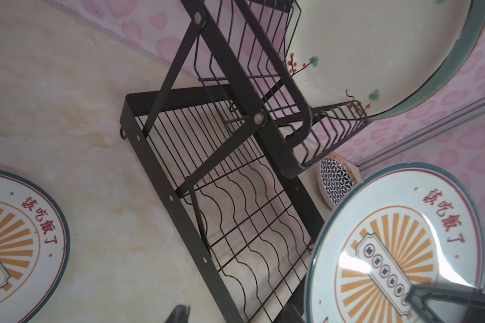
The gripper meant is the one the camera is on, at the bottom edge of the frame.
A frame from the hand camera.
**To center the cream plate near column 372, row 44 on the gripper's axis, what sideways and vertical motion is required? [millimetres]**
You'd move 170 mm to the right and 117 mm up.

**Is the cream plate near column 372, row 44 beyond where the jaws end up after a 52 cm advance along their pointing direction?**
Nope

